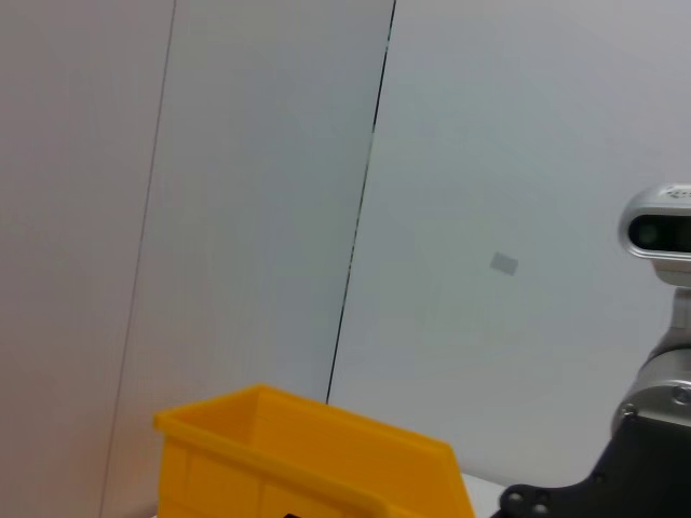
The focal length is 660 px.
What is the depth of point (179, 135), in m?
0.531
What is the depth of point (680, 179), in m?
0.738
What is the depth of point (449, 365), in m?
0.831
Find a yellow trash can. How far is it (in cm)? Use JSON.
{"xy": [257, 452], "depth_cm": 43.7}
